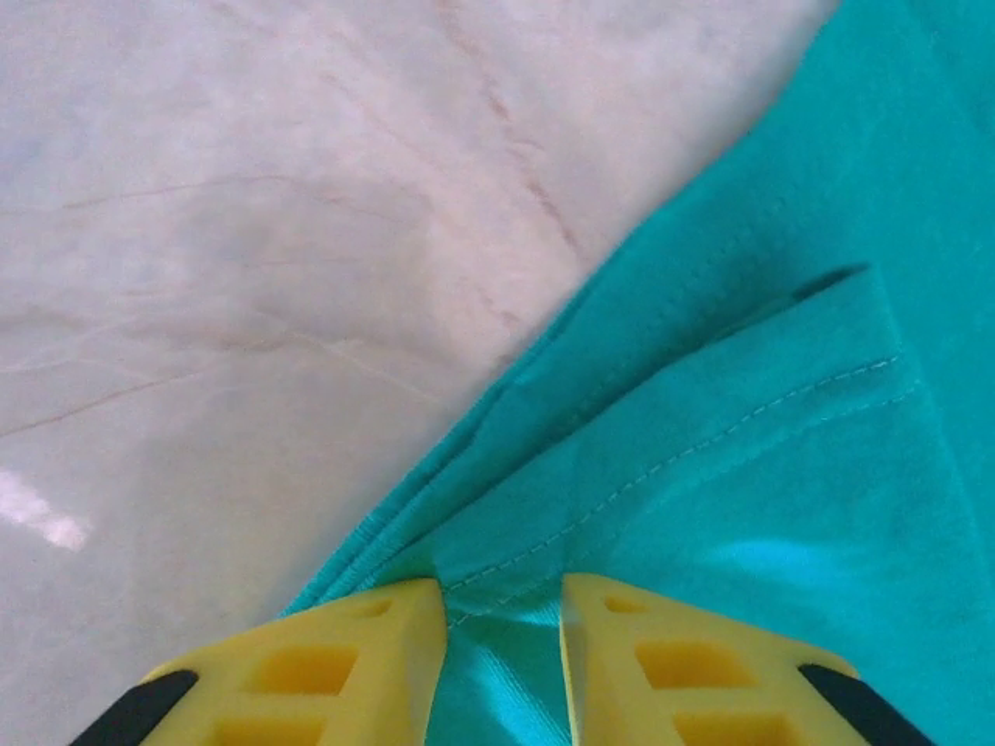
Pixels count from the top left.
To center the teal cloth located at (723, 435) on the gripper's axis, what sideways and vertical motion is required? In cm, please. right: 3.7, then up: 2.0
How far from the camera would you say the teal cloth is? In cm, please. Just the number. 9.9
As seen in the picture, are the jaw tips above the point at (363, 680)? yes
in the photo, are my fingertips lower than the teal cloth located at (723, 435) yes
